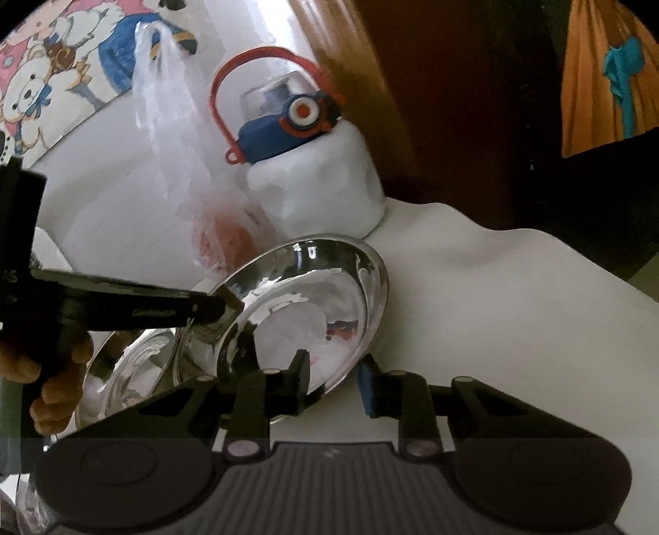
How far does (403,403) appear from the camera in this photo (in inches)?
3.02

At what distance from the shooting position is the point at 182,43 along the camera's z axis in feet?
0.740

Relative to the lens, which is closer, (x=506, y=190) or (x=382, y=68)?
(x=382, y=68)

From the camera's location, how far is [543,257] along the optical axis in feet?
0.565

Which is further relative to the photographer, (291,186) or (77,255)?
(77,255)

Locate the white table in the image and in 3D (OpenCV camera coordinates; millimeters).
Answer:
[515, 313], at (108, 16, 157)

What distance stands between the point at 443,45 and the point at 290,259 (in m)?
0.296

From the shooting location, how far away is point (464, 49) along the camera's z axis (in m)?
0.261

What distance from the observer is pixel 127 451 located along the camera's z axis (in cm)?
4.6

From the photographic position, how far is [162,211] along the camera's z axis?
0.968 feet

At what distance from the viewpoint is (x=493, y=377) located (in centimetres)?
13.8

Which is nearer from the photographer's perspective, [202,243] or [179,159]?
[179,159]

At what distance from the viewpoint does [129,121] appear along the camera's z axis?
0.769 feet

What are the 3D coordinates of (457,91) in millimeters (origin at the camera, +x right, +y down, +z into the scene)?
(146, -228, 282)

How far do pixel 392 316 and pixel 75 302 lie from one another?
0.186 meters

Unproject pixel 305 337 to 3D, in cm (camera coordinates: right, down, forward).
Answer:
(-1.7, 3.2, 18.7)

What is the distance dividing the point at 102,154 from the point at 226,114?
14.9cm

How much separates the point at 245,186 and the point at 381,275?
13.9cm
